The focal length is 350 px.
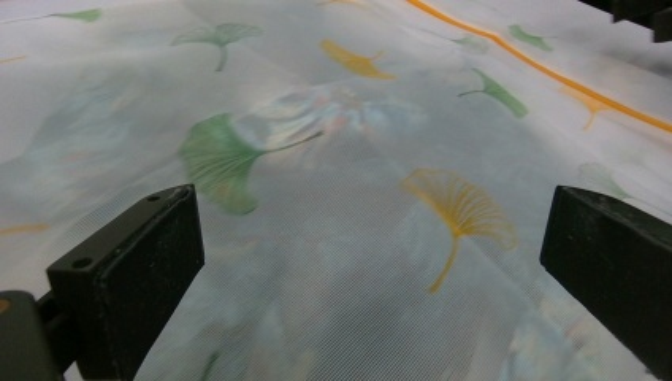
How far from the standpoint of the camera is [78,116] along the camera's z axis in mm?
207

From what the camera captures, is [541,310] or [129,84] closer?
[541,310]

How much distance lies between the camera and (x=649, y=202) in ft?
0.753

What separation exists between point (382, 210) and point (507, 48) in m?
0.250

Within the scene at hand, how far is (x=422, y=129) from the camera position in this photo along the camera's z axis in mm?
237

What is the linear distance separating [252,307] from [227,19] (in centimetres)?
25.7

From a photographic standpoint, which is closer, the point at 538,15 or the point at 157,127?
the point at 157,127

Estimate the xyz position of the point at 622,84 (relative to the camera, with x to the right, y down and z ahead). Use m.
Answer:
(0.271, -0.100, 0.323)

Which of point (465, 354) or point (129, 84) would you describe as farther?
point (129, 84)

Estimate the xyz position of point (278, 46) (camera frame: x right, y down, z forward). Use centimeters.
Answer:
(-4.7, -11.7, 27.8)

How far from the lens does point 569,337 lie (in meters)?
0.163

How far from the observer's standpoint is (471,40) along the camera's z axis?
1.098ft

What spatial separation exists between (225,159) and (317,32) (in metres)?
0.164

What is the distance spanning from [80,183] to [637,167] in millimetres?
365

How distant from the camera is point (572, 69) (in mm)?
329

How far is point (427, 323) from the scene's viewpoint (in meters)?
0.158

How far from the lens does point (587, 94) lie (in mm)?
302
